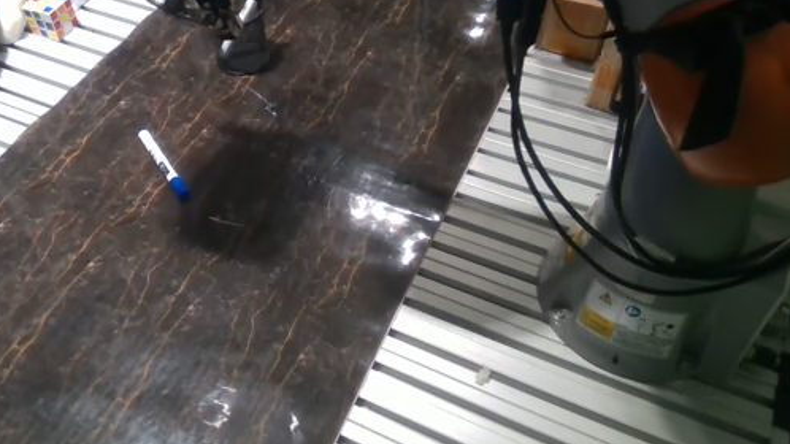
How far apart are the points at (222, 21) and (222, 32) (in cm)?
1.2
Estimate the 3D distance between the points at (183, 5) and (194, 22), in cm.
5.2
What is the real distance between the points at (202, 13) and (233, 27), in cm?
7.5
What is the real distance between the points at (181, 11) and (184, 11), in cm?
0.5
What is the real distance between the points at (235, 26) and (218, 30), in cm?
2.8
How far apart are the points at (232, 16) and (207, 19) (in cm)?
5.4
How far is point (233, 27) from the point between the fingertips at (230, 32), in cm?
0.7
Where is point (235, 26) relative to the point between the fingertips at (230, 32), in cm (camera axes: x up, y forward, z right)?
0.7, -0.4, 0.6
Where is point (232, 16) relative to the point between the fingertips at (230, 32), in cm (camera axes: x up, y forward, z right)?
1.5, -1.6, 0.4
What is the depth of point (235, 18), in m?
0.84
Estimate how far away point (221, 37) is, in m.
0.83
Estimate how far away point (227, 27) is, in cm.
82.5
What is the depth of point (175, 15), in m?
0.76
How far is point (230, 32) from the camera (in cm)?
83.0
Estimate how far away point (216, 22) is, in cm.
81.3
